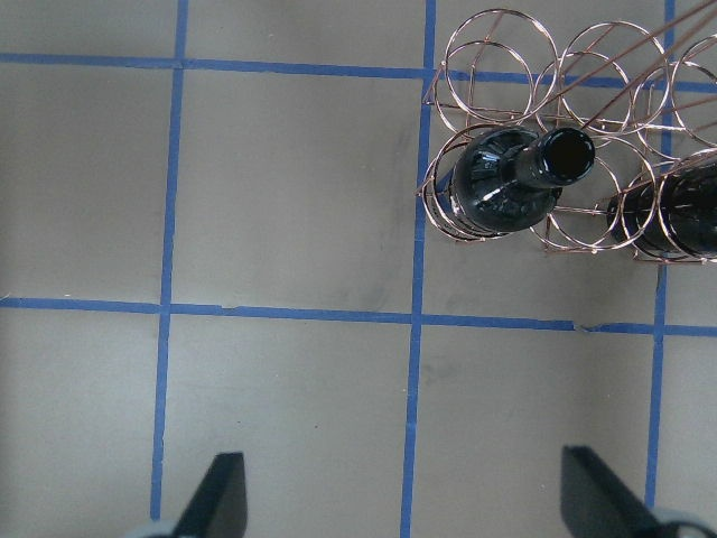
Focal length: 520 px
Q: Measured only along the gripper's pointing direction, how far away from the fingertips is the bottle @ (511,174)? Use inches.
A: about 6.0 in
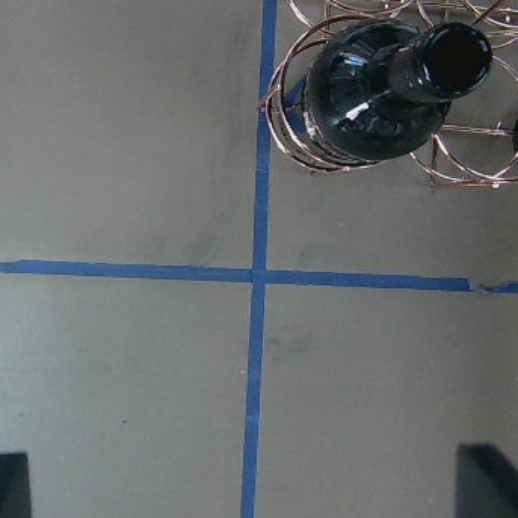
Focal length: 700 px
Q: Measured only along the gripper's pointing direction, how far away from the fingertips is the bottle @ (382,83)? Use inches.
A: about 6.2 in
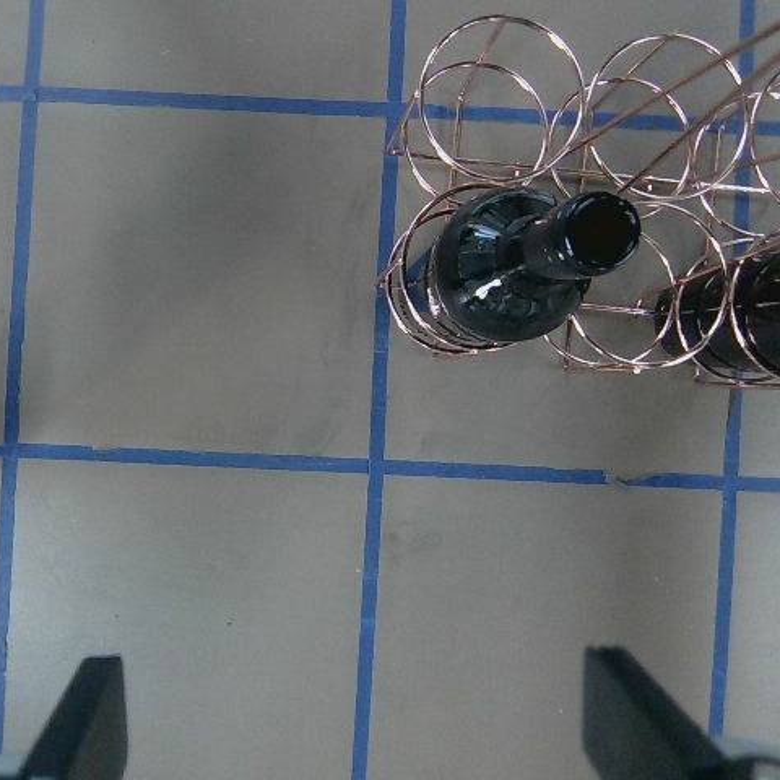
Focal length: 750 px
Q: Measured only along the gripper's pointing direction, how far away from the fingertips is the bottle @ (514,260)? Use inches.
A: about 6.1 in
